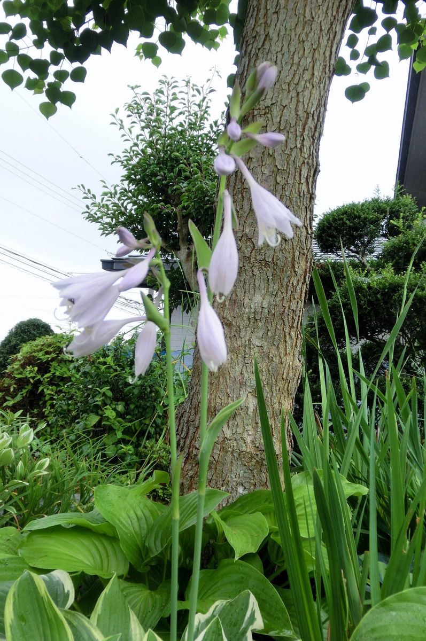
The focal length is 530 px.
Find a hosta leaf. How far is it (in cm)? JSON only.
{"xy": [74, 551], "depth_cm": 76.9}
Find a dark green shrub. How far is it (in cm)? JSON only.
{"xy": [363, 225], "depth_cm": 353.7}
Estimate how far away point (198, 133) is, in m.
4.166
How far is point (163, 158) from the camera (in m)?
4.149
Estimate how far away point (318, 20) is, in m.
1.061
